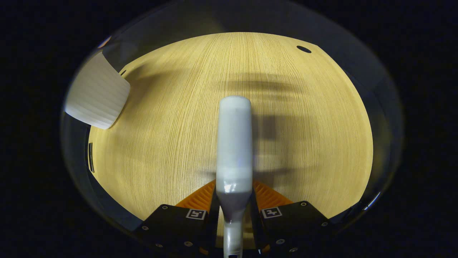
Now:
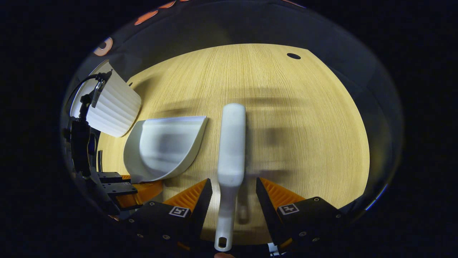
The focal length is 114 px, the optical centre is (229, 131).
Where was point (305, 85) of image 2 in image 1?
[316, 79]
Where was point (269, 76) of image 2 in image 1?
[278, 66]
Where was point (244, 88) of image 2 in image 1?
[249, 75]
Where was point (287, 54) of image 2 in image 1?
[297, 46]
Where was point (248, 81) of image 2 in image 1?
[254, 68]
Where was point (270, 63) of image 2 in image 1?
[279, 52]
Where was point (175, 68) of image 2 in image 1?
[170, 54]
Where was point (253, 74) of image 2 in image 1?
[260, 62]
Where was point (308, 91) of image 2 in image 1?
[321, 86]
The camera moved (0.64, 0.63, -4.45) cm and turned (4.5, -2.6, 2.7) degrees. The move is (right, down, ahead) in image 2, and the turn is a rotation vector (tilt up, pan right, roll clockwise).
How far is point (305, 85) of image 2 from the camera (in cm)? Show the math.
Same point in image 1: (316, 79)
Lens distortion: too large to triangulate
Estimated depth ~ 22.1 cm
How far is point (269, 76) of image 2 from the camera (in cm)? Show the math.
Same point in image 1: (278, 66)
Lens distortion: too large to triangulate
Estimated depth ~ 24.4 cm
